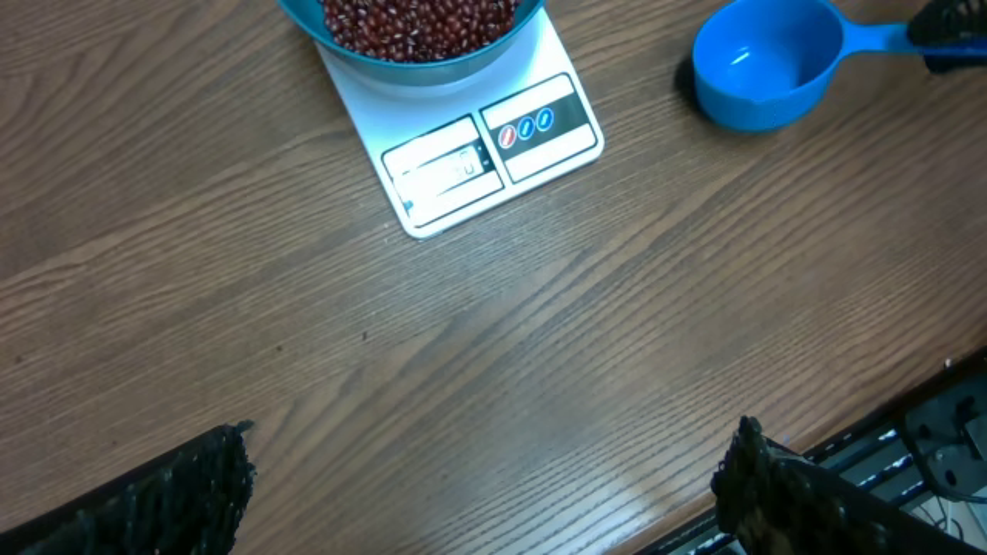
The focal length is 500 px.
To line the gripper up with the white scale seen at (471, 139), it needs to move 16 mm to the left.
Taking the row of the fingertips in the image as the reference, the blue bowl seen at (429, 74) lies above it.
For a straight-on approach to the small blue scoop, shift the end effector 196 mm to the right and 66 mm up.
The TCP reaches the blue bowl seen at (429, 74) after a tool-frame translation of 36 mm to the left, 52 mm up and 225 mm forward.
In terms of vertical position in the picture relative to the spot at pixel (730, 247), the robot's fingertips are further down.
